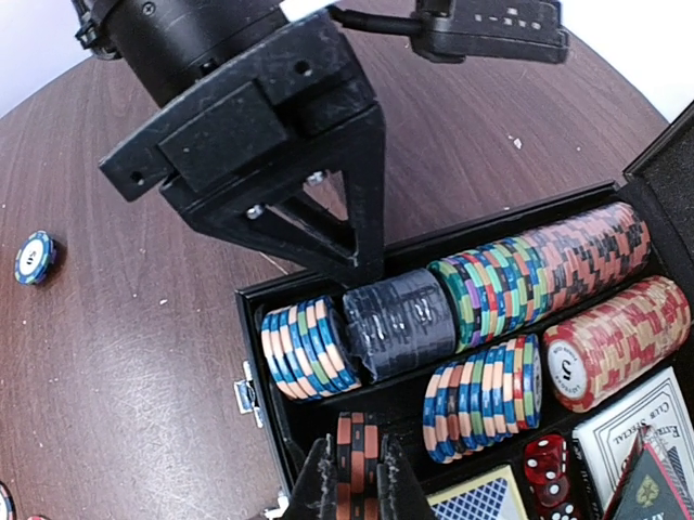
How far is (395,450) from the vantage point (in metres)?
0.081

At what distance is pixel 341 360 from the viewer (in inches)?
5.00

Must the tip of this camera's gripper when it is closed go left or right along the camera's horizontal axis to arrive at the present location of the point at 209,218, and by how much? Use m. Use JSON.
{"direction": "left", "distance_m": 0.044}

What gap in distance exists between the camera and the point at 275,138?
3.04 inches

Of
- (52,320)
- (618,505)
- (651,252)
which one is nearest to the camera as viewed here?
(618,505)

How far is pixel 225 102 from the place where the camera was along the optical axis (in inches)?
2.73

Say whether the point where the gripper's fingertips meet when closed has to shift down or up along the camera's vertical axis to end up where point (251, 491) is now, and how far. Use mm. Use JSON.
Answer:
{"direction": "down", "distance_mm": 54}

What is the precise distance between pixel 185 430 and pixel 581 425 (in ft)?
0.599

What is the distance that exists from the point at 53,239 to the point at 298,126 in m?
0.242

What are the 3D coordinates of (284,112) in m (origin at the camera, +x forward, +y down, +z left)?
(0.083, -0.035, 0.016)

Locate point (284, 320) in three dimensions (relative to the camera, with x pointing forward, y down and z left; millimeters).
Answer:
(134, 23, 25)

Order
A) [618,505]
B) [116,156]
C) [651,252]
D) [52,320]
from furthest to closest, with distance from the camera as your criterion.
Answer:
1. [52,320]
2. [651,252]
3. [618,505]
4. [116,156]

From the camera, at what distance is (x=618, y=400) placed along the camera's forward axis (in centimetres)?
12.3

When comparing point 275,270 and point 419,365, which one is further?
point 275,270

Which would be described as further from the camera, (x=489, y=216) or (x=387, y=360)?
(x=489, y=216)

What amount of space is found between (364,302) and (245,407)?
6.3cm

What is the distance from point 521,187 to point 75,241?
298 mm

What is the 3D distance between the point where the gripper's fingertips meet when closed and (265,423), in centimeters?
4.8

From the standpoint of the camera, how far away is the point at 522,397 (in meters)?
0.117

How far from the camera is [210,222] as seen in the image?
4.10 inches

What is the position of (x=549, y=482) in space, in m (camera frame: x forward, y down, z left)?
(0.115, 0.092, -0.080)

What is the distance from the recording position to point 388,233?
0.194 meters

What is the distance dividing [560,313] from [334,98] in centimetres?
13.1

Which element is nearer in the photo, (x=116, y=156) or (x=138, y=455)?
(x=116, y=156)

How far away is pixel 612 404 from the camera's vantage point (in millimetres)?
123

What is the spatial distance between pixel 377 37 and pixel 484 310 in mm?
254

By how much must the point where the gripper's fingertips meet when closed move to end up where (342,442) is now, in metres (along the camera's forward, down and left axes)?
(-0.007, -0.008, 0.004)
